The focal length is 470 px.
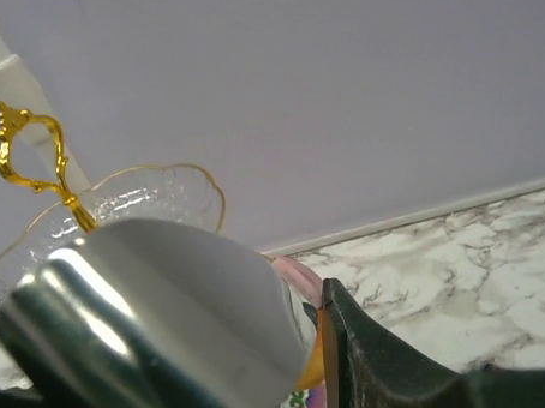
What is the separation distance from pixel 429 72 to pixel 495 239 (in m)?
0.198

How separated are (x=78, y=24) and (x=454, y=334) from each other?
462 millimetres

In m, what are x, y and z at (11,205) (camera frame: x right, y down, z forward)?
(-0.310, 0.002, 0.565)

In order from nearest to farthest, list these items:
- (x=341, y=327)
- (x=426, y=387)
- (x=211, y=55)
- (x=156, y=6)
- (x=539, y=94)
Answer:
(x=426, y=387)
(x=341, y=327)
(x=156, y=6)
(x=211, y=55)
(x=539, y=94)

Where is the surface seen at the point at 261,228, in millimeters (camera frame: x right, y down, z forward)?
(-14, 32, 606)

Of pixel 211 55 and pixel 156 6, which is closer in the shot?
pixel 156 6

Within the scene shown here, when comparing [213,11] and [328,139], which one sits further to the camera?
[328,139]

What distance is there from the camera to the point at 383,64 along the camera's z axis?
1.607ft

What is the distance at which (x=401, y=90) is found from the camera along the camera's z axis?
1.662 ft

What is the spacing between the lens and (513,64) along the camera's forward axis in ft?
1.624

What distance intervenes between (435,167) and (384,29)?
0.181 meters

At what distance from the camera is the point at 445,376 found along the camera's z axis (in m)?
0.071

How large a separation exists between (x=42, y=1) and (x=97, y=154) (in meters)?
0.159

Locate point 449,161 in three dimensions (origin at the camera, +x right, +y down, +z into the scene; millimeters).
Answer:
(213, -51, 561)

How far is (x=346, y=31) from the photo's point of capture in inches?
18.45

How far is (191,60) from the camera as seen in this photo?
0.478 metres

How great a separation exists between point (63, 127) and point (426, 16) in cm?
39.2

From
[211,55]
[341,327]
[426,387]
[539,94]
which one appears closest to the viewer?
[426,387]

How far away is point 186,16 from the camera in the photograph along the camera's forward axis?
45.4 centimetres

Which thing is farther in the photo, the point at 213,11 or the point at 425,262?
the point at 425,262

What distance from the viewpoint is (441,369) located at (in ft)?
0.253

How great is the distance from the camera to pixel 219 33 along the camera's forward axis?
1.523 feet

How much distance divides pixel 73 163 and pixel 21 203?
0.180 m
